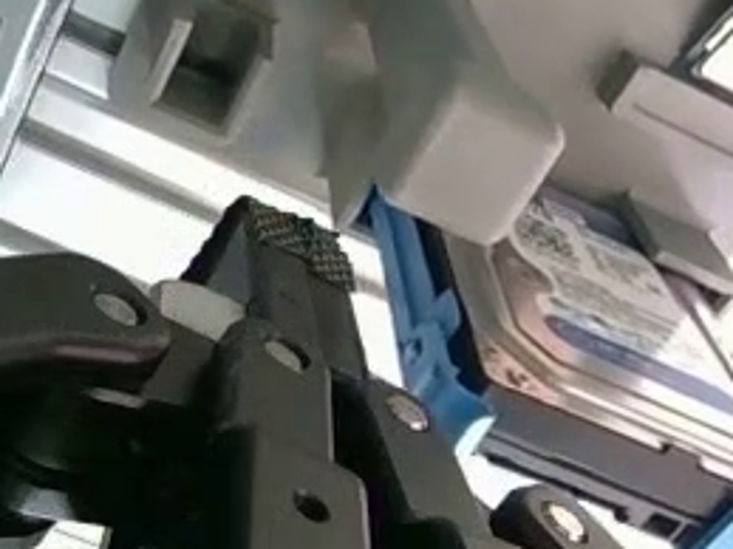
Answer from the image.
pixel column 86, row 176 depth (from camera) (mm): 379
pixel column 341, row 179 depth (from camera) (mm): 357
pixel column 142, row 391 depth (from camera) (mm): 110
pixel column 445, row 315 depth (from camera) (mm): 265
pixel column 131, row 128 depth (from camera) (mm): 372
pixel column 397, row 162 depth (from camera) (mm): 231
